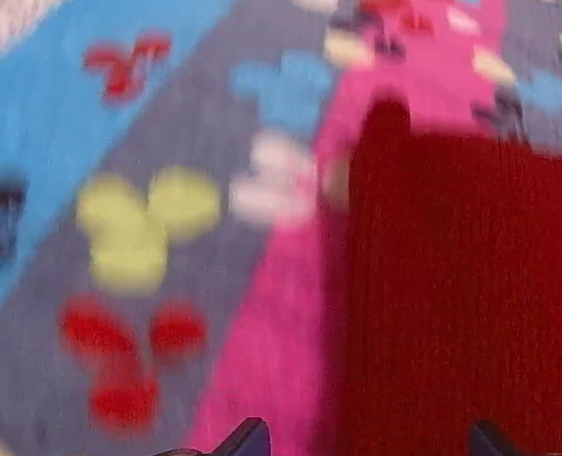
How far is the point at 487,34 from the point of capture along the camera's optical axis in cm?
45.0

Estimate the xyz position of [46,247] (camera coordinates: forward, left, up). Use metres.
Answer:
(0.231, 0.108, -0.006)

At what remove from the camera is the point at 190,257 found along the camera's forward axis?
0.244 metres

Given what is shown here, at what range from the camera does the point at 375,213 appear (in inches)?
9.73

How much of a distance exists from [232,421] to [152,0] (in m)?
0.294

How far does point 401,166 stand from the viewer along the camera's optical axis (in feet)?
0.872

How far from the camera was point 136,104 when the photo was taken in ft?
0.965

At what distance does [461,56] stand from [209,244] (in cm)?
28.5

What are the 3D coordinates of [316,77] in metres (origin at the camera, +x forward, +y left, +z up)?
(0.345, -0.021, 0.099)

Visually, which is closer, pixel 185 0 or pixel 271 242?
pixel 271 242

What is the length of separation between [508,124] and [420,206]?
170mm

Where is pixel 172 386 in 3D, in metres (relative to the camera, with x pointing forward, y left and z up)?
(0.207, 0.045, -0.062)

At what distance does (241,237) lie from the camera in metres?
0.257

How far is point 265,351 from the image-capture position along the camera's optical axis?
0.225 m

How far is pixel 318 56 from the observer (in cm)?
35.9

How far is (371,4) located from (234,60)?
0.524ft

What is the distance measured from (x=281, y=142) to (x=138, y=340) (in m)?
0.139

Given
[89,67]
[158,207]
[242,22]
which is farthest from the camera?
[242,22]

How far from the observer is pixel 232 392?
0.211m

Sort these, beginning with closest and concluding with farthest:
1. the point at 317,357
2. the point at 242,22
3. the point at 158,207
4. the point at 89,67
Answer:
the point at 317,357 → the point at 158,207 → the point at 89,67 → the point at 242,22

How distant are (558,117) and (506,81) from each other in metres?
0.053

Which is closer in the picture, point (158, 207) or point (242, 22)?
point (158, 207)

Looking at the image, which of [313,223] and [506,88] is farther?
[506,88]
